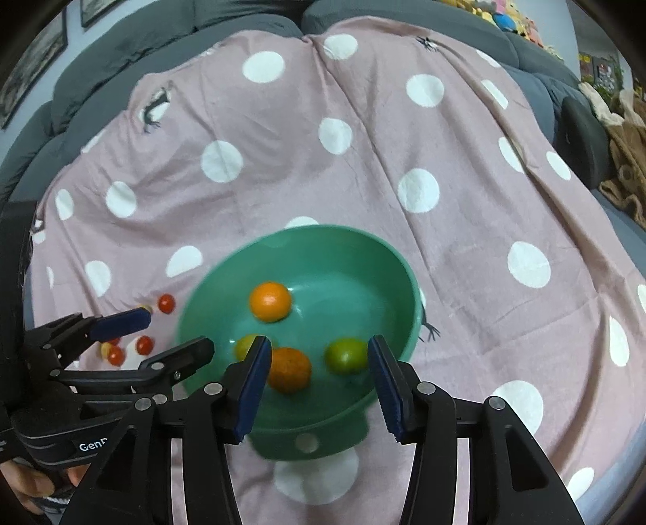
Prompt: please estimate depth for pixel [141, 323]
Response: Looks like 163 mm.

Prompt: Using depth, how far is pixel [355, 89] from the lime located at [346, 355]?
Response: 412 mm

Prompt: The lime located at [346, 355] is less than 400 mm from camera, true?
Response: Yes.

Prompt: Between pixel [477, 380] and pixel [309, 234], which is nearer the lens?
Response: The closer one is pixel [477, 380].

